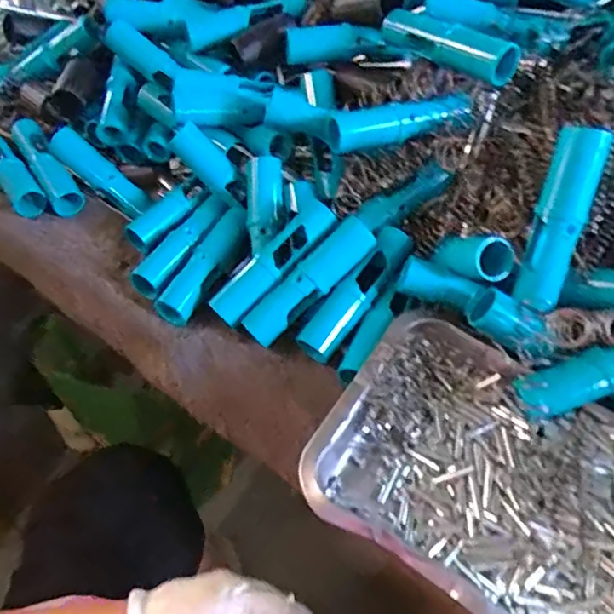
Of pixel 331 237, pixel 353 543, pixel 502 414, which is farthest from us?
pixel 353 543

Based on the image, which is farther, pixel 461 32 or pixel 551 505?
pixel 461 32

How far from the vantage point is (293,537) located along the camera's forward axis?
101.1 centimetres

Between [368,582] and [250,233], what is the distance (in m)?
0.766

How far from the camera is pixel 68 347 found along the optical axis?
31.28 inches

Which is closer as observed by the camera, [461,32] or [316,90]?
[461,32]

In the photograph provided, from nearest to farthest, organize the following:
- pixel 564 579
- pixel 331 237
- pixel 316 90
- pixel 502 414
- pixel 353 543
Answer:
pixel 564 579, pixel 502 414, pixel 331 237, pixel 316 90, pixel 353 543

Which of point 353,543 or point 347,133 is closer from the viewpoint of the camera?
point 347,133

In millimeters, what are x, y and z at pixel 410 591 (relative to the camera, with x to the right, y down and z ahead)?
(176, 486, 997)

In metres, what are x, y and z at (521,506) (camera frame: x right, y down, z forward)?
(0.135, 0.127, 0.379)

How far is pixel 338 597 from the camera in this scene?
3.321ft

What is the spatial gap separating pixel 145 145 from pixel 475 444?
0.409 metres

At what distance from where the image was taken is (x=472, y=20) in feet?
1.775

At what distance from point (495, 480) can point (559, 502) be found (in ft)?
0.125

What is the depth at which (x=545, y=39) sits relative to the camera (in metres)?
0.507

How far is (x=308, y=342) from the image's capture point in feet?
1.470

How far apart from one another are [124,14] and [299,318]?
356 millimetres

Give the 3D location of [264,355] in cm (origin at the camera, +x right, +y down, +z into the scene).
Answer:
(-3.4, 3.9, 46.1)

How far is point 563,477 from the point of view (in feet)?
1.254

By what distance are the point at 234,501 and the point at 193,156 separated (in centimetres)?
66.7

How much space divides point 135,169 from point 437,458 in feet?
1.330

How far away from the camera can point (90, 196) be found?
558mm

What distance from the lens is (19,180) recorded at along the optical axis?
55.5 centimetres
